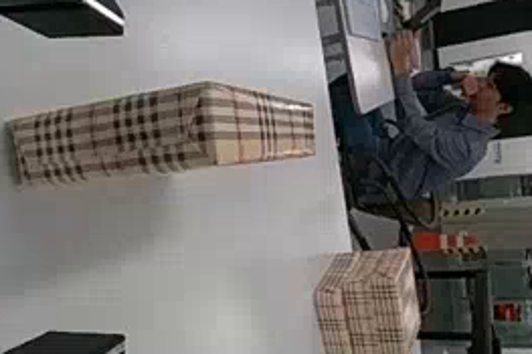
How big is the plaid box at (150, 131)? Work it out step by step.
Physical size ≈ 13.9 cm
Edge pixels: (15, 148), (312, 112)
Size in the image = √((312 − 15)² + (148 − 112)²) = 299 px
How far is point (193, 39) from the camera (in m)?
0.324
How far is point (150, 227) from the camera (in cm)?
26.3
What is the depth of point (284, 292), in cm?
41.7
